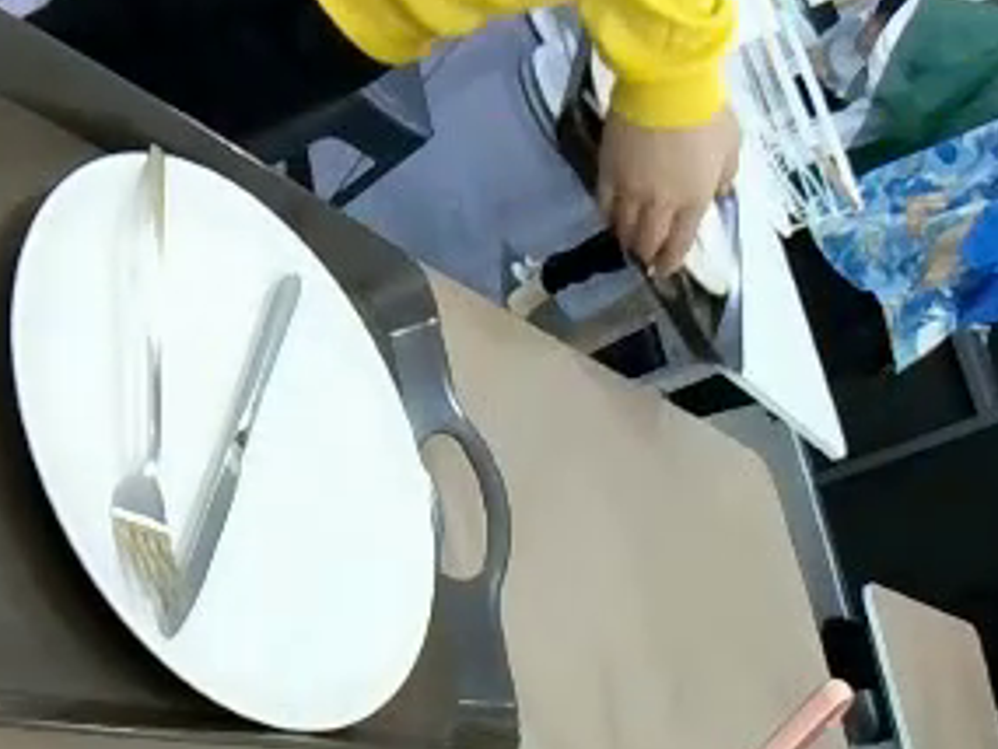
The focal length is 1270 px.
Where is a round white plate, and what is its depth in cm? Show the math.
Pixel: (302, 635)
Edge pixels: (84, 166), (360, 717)
Size in pixels = √((360 - 84)² + (717 - 166)²) = 616 px
Real size ≈ 25.1 cm
Depth = focal length × real size / size in pixels = 1270 × 25.1 / 616 = 51.7 cm
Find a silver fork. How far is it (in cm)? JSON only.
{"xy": [141, 512], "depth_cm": 46.1}
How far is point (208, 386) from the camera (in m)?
0.52
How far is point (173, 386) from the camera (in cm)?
50.0
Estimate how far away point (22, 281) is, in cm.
43.0
